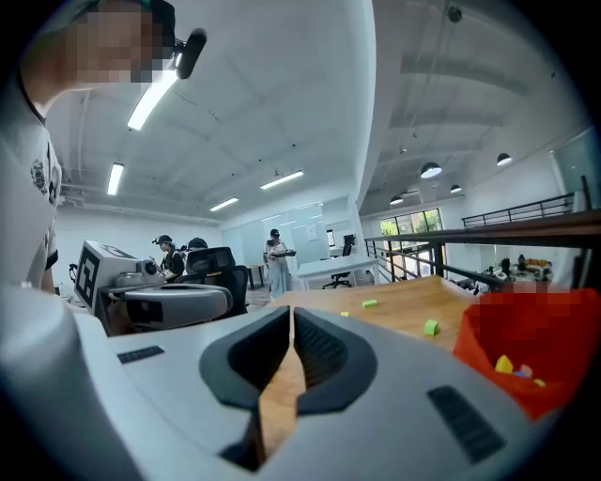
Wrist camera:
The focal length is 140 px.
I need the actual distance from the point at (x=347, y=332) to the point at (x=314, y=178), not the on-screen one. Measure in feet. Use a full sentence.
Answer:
A straight line from the point at (x=347, y=332) to the point at (x=314, y=178) would be 15.2 ft long.
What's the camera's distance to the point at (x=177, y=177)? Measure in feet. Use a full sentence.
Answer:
Looking through the camera, the point at (x=177, y=177) is about 10.5 ft away.
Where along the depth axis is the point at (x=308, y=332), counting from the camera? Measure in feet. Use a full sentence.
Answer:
The depth of the point at (x=308, y=332) is 0.3 ft.
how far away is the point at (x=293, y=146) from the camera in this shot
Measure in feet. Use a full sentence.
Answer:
Measured from the camera, the point at (x=293, y=146) is 10.4 ft away.
